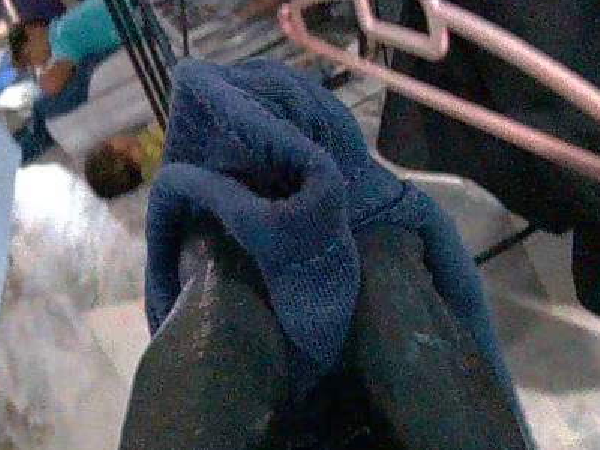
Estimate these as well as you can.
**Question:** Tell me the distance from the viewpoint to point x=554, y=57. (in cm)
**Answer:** 46.3 cm.

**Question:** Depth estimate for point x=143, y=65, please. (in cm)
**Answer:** 112.2 cm.

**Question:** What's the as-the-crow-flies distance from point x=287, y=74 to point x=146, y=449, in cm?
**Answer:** 5.1 cm.

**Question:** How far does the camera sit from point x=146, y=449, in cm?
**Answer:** 5.5 cm.

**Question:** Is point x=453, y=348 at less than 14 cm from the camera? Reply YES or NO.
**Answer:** YES.

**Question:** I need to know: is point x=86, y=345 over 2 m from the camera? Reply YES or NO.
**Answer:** NO.

